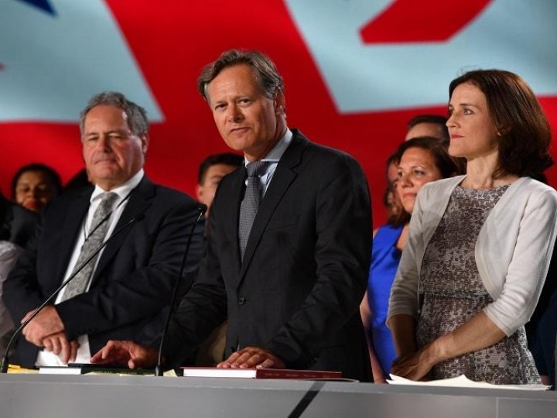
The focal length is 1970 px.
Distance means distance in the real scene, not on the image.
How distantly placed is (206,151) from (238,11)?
0.67 metres

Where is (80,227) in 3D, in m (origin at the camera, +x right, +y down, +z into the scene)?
(-0.72, 0.07, 7.14)

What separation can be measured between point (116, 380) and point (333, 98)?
17.2 ft

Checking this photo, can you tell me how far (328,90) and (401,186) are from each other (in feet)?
6.72

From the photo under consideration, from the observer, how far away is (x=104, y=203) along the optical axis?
7.17m

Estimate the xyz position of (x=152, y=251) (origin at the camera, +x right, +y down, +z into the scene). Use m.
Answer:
(-0.44, 0.15, 6.89)

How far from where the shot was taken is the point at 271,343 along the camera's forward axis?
4547mm

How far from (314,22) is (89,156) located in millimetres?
1870

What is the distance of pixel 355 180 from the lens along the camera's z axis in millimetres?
5102

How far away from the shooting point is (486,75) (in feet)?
17.7

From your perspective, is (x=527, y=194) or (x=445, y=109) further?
(x=445, y=109)

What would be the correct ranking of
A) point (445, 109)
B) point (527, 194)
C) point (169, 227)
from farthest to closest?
point (445, 109) > point (169, 227) > point (527, 194)

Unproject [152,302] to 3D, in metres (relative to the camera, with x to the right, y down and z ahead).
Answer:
(-0.42, 0.31, 6.61)

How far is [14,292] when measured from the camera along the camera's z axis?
23.0ft

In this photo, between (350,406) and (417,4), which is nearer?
(350,406)

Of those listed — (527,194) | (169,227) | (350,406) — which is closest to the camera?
(350,406)

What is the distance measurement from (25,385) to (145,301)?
292cm

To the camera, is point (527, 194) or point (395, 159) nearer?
point (527, 194)

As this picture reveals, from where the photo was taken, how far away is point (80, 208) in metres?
7.23

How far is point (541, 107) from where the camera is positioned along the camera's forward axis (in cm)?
538

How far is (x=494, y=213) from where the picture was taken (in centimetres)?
515

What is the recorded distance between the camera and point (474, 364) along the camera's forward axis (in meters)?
5.01

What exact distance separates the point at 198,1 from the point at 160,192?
230cm
